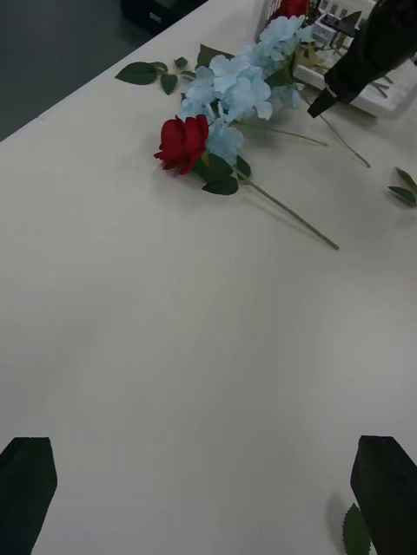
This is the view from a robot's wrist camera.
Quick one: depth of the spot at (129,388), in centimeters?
The depth is 35.5 cm.
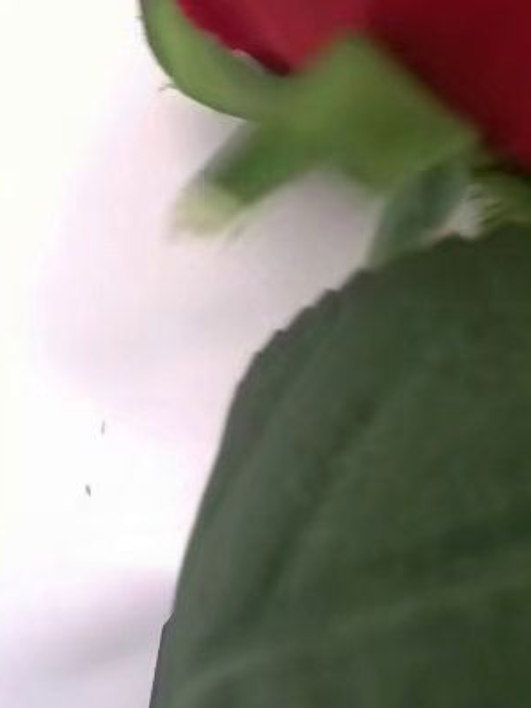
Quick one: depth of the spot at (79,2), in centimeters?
The depth is 11.1 cm.
